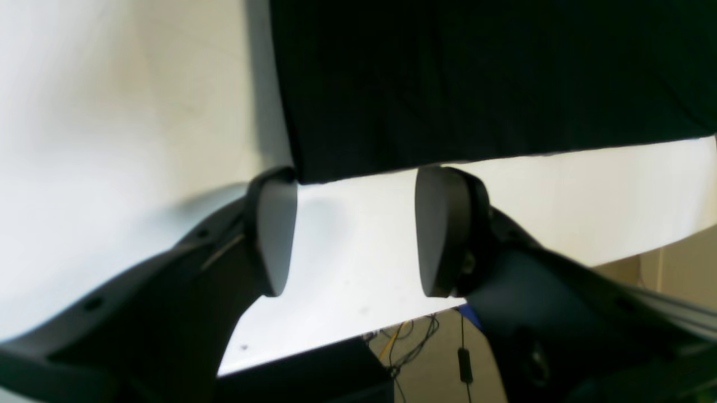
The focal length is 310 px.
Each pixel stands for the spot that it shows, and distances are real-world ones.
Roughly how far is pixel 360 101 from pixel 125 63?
86 mm

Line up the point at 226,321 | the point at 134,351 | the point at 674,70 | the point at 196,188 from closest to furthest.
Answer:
the point at 134,351 < the point at 226,321 < the point at 196,188 < the point at 674,70

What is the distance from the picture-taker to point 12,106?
0.093m

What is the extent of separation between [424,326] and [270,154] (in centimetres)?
97.6

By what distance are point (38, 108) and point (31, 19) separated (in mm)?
28

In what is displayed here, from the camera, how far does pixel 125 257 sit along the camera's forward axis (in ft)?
0.356

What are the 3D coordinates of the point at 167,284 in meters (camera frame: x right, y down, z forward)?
(-0.039, 0.016, 0.060)

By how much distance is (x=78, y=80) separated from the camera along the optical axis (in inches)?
3.89

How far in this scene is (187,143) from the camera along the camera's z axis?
112 mm

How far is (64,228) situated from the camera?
0.101 m

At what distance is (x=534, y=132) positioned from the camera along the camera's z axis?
0.175 metres

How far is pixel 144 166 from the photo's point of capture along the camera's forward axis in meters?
0.108

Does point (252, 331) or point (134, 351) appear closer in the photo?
point (134, 351)

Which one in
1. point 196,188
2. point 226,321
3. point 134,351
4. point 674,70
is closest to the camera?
point 134,351

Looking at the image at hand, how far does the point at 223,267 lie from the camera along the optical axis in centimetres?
7.5

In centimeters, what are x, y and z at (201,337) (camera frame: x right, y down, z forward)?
(-3.7, 3.0, 6.9)

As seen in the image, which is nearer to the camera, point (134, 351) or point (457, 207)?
point (134, 351)

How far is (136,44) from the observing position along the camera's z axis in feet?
0.340

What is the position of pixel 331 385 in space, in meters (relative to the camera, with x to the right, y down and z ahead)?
(-0.052, 0.290, 0.487)

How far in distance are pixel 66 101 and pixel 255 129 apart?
0.059 m

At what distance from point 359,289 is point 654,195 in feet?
0.811

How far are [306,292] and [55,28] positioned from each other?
127mm

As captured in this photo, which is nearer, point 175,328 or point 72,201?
point 175,328
